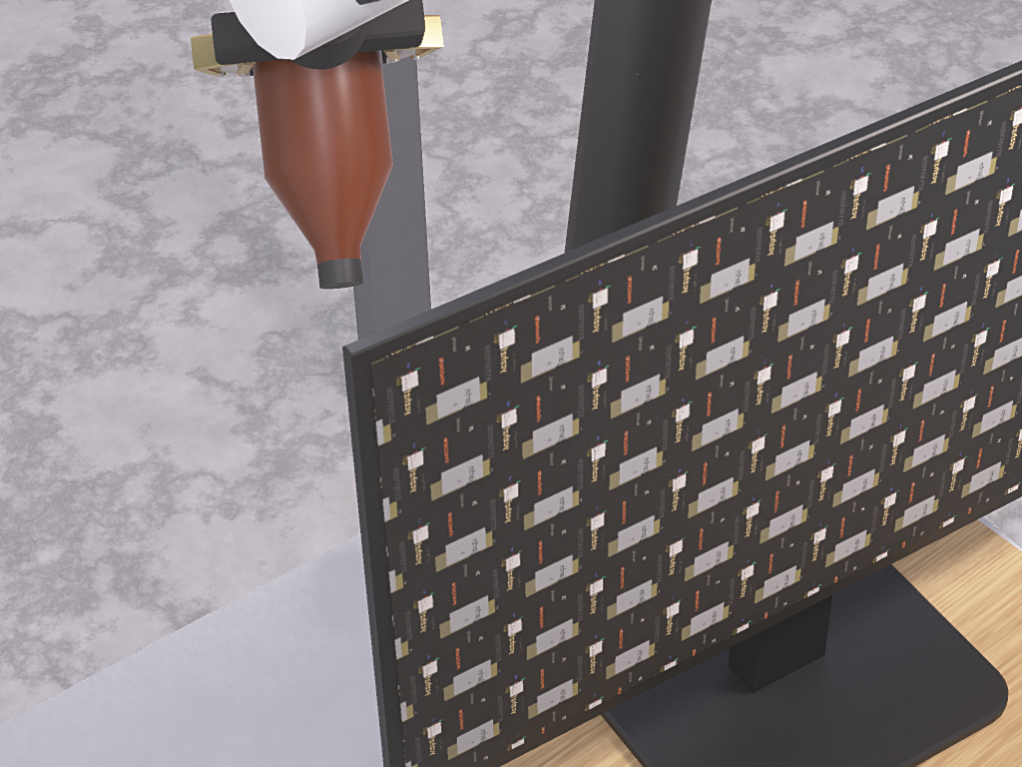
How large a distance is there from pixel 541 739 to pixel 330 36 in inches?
16.33

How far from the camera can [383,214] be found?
8.271 feet

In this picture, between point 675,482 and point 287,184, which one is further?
point 287,184

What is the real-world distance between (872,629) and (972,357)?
0.224 m

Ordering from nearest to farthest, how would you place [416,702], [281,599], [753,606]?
[416,702]
[753,606]
[281,599]

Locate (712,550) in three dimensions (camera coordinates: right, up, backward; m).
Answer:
(0.109, -0.090, -1.184)

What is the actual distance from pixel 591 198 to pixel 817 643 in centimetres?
30.7

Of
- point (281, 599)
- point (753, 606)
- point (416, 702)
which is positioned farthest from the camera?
point (281, 599)

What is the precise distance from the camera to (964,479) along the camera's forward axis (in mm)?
1286

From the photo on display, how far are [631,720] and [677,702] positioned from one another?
1.22 inches

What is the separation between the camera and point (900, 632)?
1.355m

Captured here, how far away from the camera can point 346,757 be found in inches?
51.47

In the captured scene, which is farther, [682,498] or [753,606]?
[753,606]

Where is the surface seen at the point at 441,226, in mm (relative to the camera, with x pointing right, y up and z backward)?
(-96, 219, -3047)

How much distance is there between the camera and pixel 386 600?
1056 mm

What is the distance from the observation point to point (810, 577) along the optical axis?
49.53 inches

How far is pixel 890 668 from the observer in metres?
1.334

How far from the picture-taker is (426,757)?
1.154m

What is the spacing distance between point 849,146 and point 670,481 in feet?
0.656

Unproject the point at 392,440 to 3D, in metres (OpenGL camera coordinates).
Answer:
(-0.053, -0.026, -0.987)

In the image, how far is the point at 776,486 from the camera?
1.181 metres

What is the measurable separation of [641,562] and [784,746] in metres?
0.206

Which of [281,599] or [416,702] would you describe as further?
[281,599]
